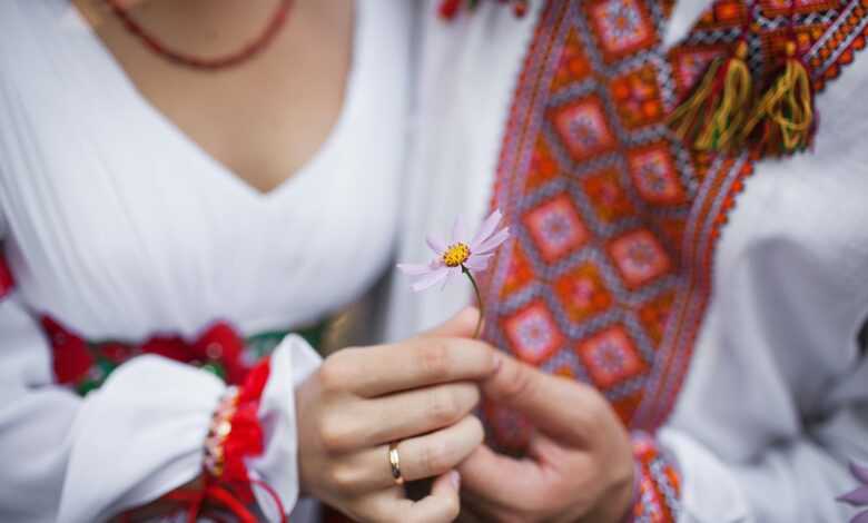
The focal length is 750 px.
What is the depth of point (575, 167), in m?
0.517
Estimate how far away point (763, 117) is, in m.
0.430
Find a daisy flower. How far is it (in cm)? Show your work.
Location: (460, 256)
Endpoints: (412, 287), (508, 227)
Size in pixels = √((508 − 412)² + (287 − 227)²) = 113 px
Physical size ≈ 5.0 cm
Distance from the camera = focal length × physical size / size in pixels = 750 × 5.0 / 113 = 33.2 cm
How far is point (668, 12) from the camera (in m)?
0.459
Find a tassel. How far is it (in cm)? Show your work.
Location: (785, 111)
Endpoints: (771, 155), (795, 43)
Size in pixels = √((795 − 771)² + (155 − 43)²) = 115 px
Physical size ≈ 6.4 cm
Distance from the camera = focal length × physical size / size in pixels = 750 × 6.4 / 115 = 41.7 cm
